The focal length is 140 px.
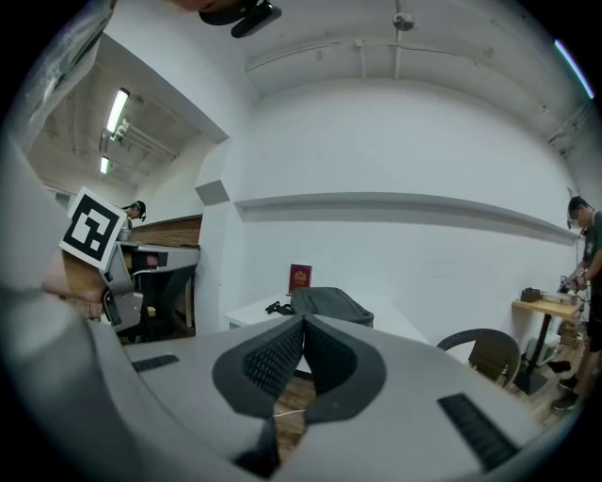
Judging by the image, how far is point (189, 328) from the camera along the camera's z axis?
5.232 feet

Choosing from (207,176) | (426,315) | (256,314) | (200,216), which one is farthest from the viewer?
(200,216)

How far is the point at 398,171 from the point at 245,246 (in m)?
1.36

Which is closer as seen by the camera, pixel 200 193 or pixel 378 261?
pixel 378 261

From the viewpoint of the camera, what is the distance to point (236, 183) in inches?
46.78

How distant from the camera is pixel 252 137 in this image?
1.26 metres

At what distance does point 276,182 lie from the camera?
1071 mm

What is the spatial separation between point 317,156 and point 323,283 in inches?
38.01

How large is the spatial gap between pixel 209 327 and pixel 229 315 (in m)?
0.93

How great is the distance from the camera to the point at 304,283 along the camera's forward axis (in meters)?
1.01

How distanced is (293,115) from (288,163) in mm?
647

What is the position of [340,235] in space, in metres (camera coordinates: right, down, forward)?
(0.277, -0.053, 1.017)

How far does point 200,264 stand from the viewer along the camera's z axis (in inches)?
47.04

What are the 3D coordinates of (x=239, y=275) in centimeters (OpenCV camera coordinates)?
(-59.8, 30.3, 124.8)

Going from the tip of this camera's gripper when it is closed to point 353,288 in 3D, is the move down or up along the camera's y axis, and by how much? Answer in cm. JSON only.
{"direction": "down", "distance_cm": 26.9}

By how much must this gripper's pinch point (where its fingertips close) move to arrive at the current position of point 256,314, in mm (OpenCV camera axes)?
(-203, 270, 474)

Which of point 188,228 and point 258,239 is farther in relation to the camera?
point 188,228

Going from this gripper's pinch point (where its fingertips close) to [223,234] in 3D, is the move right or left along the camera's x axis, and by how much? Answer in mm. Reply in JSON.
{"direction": "left", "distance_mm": 685}

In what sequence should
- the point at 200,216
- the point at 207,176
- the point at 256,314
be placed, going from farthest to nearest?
the point at 200,216 > the point at 207,176 > the point at 256,314

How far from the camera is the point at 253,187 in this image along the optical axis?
1.14 m

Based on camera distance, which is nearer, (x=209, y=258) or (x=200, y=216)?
(x=209, y=258)

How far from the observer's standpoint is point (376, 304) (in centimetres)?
86.1

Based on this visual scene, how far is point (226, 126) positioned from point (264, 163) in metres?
0.62

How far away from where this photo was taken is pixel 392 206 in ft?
3.03

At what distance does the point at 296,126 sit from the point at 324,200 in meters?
0.80

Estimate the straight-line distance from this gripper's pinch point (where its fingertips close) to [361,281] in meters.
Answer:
0.95

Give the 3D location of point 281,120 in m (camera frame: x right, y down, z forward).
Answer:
(-0.219, -1.249, 1.178)
